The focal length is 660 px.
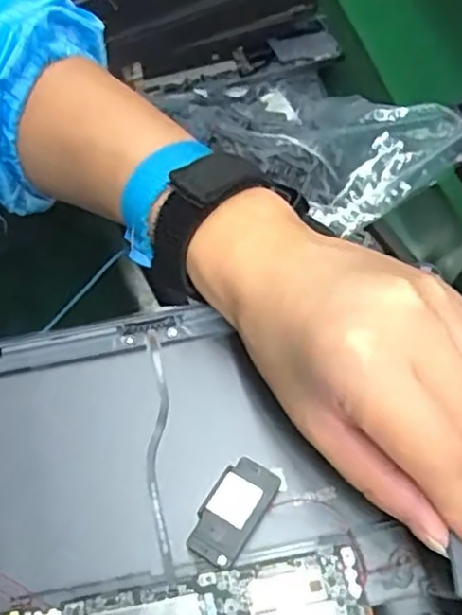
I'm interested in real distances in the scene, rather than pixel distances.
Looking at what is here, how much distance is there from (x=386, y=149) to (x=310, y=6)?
144mm

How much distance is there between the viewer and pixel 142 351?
277 millimetres

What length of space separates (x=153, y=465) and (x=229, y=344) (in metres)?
0.062

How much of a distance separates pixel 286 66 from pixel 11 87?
10.69 inches

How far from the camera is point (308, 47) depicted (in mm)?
528

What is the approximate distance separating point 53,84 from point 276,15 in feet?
0.815

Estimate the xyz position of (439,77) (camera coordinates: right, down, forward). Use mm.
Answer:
(190, -211, 623)

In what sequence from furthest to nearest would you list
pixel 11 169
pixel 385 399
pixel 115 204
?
1. pixel 11 169
2. pixel 115 204
3. pixel 385 399

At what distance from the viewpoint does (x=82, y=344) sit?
0.909ft

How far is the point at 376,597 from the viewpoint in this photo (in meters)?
0.224

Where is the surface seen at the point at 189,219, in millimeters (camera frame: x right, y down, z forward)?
(-17, -34, 259)

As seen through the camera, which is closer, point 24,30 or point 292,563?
point 292,563

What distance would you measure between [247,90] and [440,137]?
14.8cm

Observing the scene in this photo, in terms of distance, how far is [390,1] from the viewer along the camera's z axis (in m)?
0.649

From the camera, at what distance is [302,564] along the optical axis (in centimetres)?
23.0

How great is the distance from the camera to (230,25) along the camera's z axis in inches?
19.35

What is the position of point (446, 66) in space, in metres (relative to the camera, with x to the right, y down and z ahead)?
(0.195, -0.219, 0.620)

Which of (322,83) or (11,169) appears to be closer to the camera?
(11,169)

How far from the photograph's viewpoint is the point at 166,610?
0.728 feet

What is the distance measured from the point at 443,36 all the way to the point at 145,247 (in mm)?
469

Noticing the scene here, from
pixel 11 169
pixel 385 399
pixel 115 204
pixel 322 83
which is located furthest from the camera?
pixel 322 83

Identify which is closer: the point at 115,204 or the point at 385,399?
the point at 385,399

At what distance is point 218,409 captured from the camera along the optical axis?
265 millimetres
